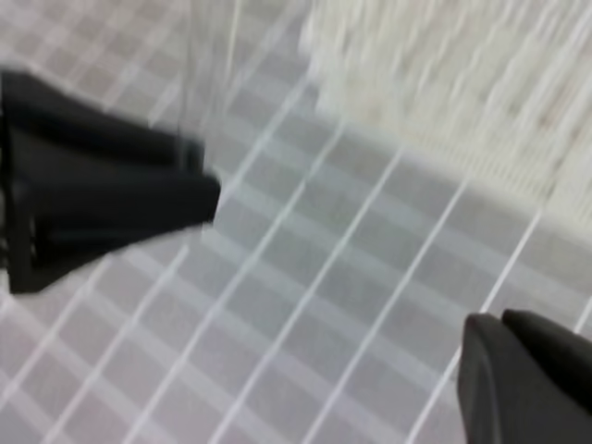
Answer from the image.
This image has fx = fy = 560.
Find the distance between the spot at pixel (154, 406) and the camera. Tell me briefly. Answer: Measured from the camera, the spot at pixel (154, 406) is 35.0 centimeters away.
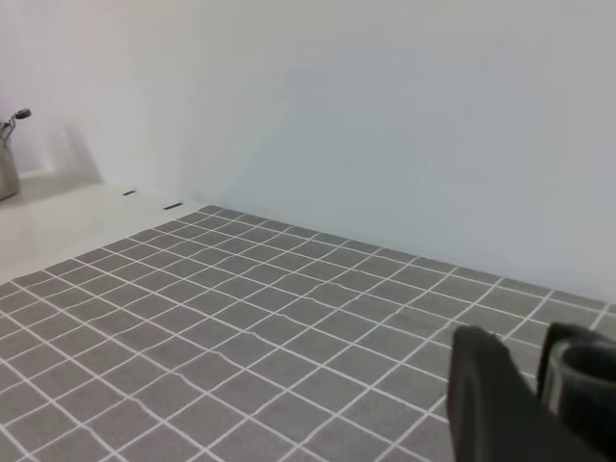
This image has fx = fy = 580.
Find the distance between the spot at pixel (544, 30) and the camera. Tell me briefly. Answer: Measured from the camera, the spot at pixel (544, 30) is 46.9 centimeters away.
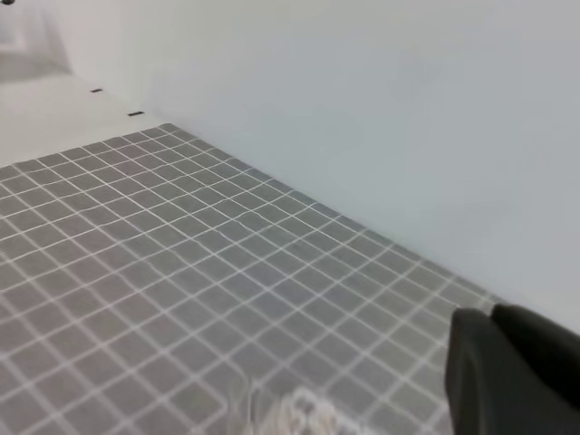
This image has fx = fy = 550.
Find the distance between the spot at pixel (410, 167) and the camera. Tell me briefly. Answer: Measured from the camera, the spot at pixel (410, 167) is 72.5 centimeters away.
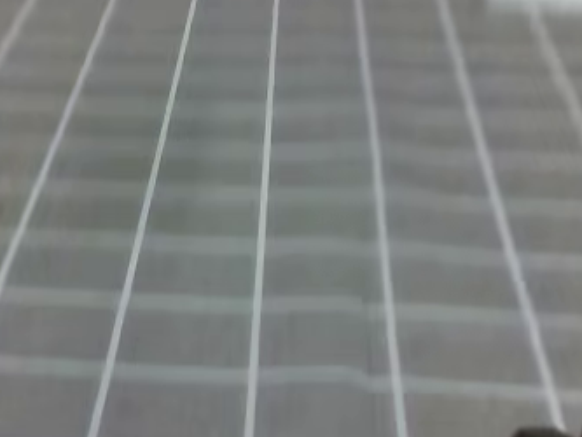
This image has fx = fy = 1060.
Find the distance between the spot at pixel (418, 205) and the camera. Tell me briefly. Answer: Measured from the camera, the spot at pixel (418, 205) is 43.8 centimeters away.
